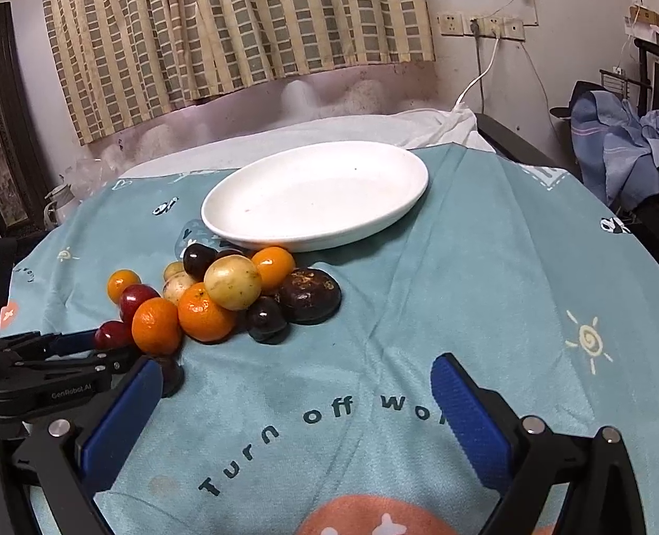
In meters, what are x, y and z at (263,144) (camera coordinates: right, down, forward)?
(-0.132, -0.252, 0.618)

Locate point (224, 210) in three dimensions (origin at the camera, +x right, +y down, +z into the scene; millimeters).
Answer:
(-126, -69, 372)

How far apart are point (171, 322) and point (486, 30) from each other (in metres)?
1.272

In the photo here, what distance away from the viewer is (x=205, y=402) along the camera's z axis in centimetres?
18.4

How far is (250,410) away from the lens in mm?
174

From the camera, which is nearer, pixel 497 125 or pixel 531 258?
pixel 531 258

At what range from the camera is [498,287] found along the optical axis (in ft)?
0.670

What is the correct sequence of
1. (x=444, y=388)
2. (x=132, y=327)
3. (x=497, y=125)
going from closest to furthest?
1. (x=444, y=388)
2. (x=132, y=327)
3. (x=497, y=125)

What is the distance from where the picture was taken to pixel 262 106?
1070 mm

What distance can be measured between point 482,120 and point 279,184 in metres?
0.459

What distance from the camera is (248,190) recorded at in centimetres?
41.4

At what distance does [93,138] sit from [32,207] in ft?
1.630

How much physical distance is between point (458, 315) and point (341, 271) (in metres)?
0.107

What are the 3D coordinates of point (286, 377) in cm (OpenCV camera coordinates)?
(-2.6, 6.9, 19.3)

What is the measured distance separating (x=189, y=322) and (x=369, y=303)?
0.132m

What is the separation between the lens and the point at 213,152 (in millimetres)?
649

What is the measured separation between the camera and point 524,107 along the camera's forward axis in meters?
0.963

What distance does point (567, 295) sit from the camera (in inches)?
7.40

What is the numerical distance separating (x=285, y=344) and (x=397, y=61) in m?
0.986

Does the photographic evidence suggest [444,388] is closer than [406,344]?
Yes

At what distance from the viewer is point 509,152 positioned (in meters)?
0.423

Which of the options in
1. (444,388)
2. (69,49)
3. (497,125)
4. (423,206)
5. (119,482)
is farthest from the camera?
(69,49)
